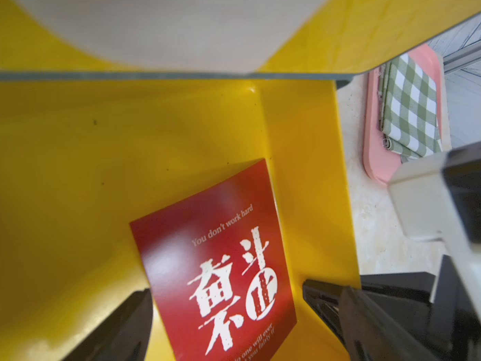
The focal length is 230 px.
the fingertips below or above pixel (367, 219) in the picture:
below
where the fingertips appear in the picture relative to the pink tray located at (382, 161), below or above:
below
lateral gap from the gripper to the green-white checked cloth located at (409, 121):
286 millimetres right
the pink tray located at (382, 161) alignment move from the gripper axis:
222 millimetres right and 68 millimetres down
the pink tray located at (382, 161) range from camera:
360 millimetres
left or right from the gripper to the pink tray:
right
